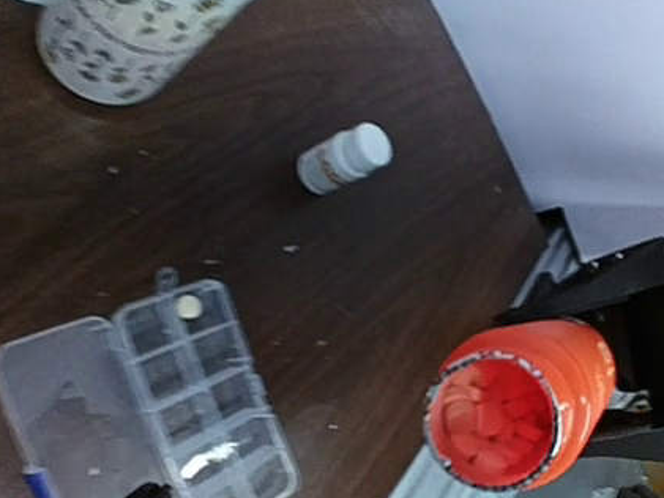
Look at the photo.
the small white bottle at (355, 153) to the orange bottle at (521, 394) dist = 8.7 inches.
lens-to-orange bottle at (521, 394) distance = 5.6 inches.
the small white bottle at (355, 153) - width = 1.3 inches.
the small white bottle at (355, 153) len = 2.6 inches.
